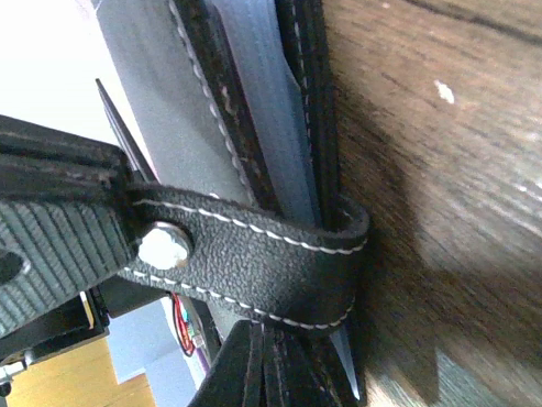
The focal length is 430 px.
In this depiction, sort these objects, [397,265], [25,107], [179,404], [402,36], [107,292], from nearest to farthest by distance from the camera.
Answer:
[402,36] → [397,265] → [107,292] → [25,107] → [179,404]

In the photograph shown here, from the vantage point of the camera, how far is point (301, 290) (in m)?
0.07

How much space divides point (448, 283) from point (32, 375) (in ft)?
13.97

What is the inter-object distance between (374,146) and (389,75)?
0.042 feet

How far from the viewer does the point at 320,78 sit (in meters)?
0.07

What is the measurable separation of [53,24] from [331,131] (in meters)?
0.54

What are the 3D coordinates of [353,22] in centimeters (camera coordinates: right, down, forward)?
(1.2, -2.7, 6.3)

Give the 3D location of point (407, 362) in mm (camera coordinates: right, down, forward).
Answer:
(26, 31, 84)

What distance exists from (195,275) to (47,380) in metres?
4.18

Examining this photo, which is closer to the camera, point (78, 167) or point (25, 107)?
point (78, 167)

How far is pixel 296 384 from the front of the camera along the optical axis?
0.07 meters

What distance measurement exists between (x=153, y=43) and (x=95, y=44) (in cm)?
36.4

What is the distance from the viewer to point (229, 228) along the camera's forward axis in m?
0.07

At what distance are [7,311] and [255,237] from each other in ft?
0.13

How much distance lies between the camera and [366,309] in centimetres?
9.2

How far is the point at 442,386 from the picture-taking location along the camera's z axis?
7.6 centimetres

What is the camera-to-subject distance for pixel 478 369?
6.6 cm

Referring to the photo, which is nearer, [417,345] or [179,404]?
[417,345]

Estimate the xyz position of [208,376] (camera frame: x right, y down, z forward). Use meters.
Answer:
(-0.010, 0.027, 0.068)

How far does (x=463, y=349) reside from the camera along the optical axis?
0.07 metres

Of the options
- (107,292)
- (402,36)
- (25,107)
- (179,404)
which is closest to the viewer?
(402,36)

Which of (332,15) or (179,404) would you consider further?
(179,404)

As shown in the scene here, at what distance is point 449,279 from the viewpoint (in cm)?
6.5
